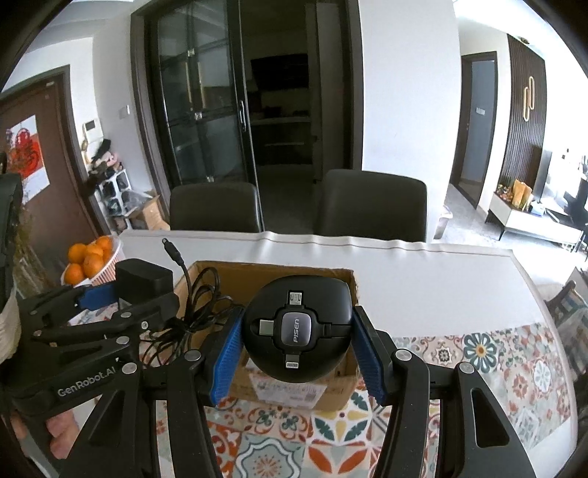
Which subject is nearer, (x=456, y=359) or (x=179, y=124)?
(x=456, y=359)

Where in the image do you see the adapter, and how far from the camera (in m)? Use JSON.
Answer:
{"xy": [143, 276], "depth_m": 0.131}

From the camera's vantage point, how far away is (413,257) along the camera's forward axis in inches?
20.63

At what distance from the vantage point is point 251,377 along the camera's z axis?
0.202m

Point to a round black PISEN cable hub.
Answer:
(298, 327)

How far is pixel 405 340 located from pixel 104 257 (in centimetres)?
77.9

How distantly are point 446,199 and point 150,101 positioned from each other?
333.9 cm

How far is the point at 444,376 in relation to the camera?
0.200 feet

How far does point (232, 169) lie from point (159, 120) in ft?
2.468

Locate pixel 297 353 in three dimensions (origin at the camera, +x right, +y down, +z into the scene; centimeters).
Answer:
(0.0, 4.4, 9.4)

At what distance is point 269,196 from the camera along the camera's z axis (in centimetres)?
244.7

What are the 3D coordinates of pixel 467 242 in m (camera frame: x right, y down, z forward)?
(1.632, -0.100, 1.725)

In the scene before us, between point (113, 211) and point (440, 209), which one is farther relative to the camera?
point (113, 211)

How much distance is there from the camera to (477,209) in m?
2.176

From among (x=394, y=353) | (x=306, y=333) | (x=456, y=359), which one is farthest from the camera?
(x=456, y=359)

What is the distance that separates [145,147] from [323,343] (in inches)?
75.54

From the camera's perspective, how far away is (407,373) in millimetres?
61

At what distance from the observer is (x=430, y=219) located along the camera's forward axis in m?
1.402

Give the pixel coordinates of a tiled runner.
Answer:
[496,360]

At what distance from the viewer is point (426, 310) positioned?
1.298 feet
